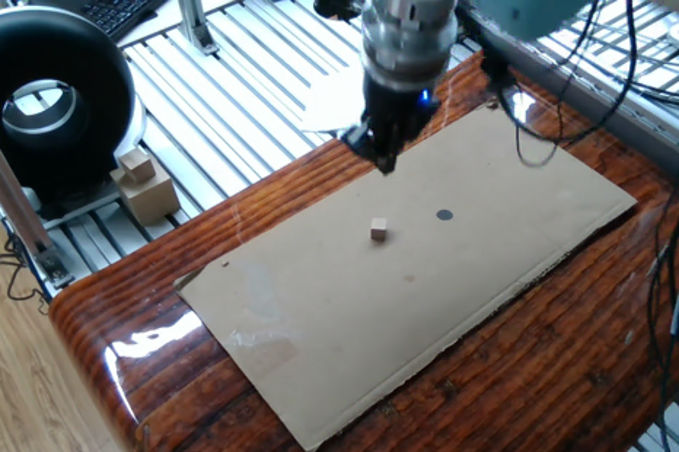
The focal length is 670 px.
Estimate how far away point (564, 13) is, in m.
0.46
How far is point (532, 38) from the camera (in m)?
0.46
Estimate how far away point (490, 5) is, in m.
0.45
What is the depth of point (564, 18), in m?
0.46
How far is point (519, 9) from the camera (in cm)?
43.6
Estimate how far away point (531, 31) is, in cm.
45.6
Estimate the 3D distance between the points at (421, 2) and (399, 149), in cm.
21.8
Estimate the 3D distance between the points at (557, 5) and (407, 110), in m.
0.24
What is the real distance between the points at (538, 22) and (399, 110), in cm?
23.0
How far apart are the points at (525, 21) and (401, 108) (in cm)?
23.2
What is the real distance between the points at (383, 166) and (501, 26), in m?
0.34
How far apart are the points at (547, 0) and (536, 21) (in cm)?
1.6
